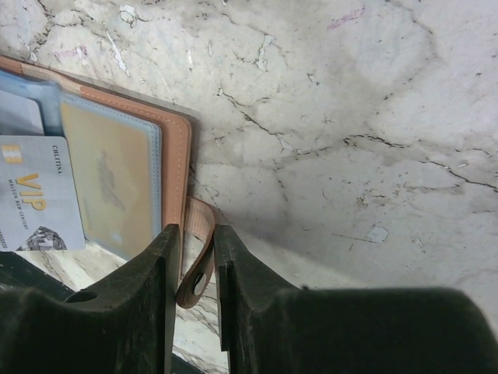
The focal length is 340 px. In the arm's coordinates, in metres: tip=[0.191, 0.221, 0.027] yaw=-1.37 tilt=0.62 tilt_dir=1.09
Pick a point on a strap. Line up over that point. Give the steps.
Strap: pixel (200, 217)
Spot straight below the gripper: (213, 215)
Gap right in the image ≈ -0.007 m
Gap up in the image ≈ -0.003 m
Image right, in the arm's axes = (cos(yaw), sin(yaw)) = (cos(-1.37), sin(-1.37)) = (0.199, -0.980)
Image up, in the arm's axes = (-sin(yaw), cos(yaw)) = (0.980, 0.199)
Move = gap right * image right + gap up * image up = -0.007 * (0.199, -0.980) + (-0.003) * (0.980, 0.199) = (-0.004, 0.006) m
Target = tip + move = (0.191, 0.221) + (-0.004, 0.006) = (0.187, 0.227) m
Distance to move = sqrt((-0.004)^2 + 0.006^2) = 0.007 m
Lined up before the move (within 0.02 m)? 0.007 < 0.02, so yes
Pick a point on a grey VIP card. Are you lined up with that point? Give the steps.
Grey VIP card: pixel (22, 164)
Spot straight below the gripper: (213, 215)
Gap right in the image ≈ -0.100 m
Gap up in the image ≈ 0.015 m
Image right, in the arm's axes = (cos(yaw), sin(yaw)) = (cos(-1.37), sin(-1.37)) = (0.199, -0.980)
Image up, in the arm's axes = (-sin(yaw), cos(yaw)) = (0.980, 0.199)
Move = gap right * image right + gap up * image up = -0.100 * (0.199, -0.980) + 0.015 * (0.980, 0.199) = (-0.005, 0.101) m
Target = tip + move = (0.191, 0.221) + (-0.005, 0.101) = (0.186, 0.322) m
Distance to move = sqrt((-0.005)^2 + 0.101^2) = 0.101 m
Lined up (within 0.02 m)? 0.101 >= 0.02, so no
